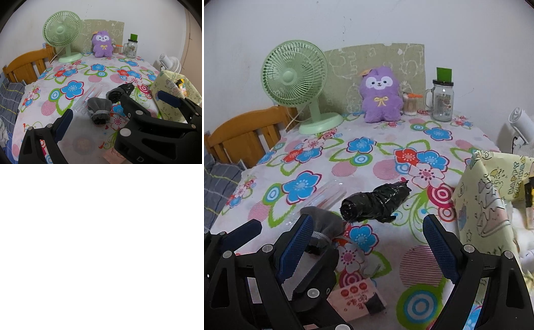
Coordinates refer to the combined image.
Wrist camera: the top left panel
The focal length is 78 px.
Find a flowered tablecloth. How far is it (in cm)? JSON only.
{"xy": [70, 78], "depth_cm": 30.1}
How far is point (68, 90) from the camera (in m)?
0.24
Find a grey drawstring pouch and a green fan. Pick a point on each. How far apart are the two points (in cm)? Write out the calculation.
Grey drawstring pouch: at (99, 109), depth ≈ 15.6 cm
Green fan: at (61, 31), depth ≈ 26.9 cm
Difference in the image plane ≈ 37.5 cm
Depth difference = 26.9 - 15.6 = 11.3 cm
Straight-line distance = √(difference in the image plane² + depth difference²) = √(37.5² + 11.3²) = 39.2 cm
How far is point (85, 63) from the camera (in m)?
0.41
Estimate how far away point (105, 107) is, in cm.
16.4
